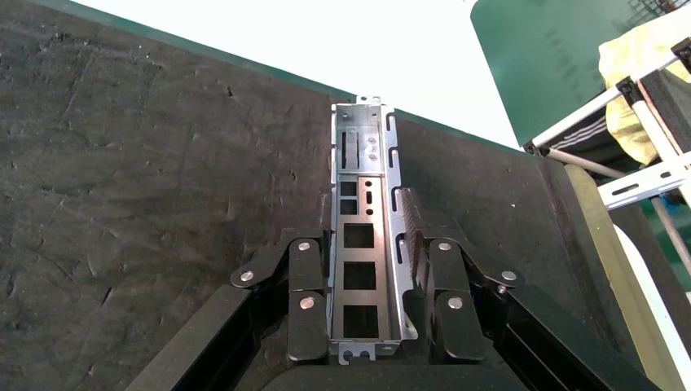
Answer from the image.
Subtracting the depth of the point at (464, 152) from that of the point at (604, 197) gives 16.7 cm.
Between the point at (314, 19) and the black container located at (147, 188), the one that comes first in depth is the black container located at (147, 188).
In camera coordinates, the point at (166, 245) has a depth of 14.4 cm.
